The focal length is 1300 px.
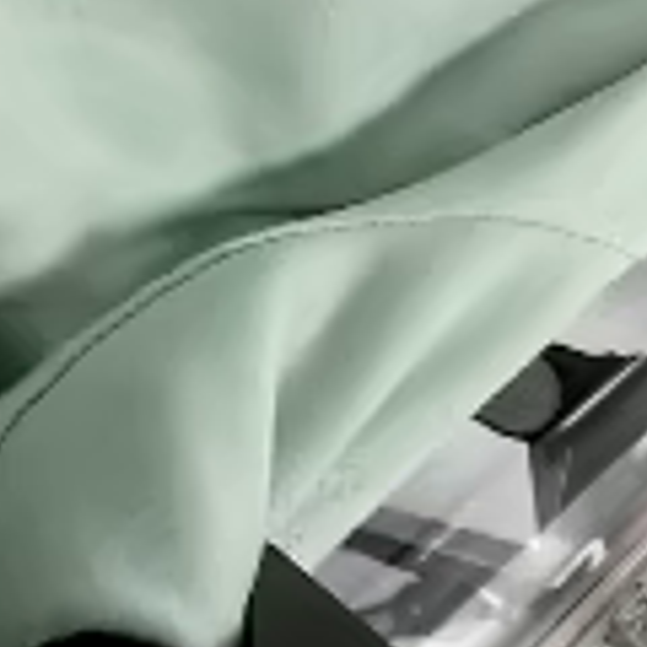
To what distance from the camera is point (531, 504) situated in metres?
0.53

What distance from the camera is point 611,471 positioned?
576mm

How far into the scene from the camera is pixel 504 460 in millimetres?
505

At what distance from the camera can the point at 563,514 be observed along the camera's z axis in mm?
550

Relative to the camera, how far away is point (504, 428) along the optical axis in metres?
0.50

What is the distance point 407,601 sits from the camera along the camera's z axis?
0.48 metres

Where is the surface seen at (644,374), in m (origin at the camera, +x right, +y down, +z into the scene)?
(0.141, 0.023, 0.585)

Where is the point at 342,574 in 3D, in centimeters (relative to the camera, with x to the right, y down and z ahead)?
(0.7, 8.6, 44.3)

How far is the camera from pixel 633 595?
62.8 cm

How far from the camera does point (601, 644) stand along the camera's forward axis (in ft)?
2.01

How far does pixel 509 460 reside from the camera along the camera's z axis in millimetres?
510

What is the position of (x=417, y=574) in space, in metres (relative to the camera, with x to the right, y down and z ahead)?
(0.035, 0.093, 0.479)
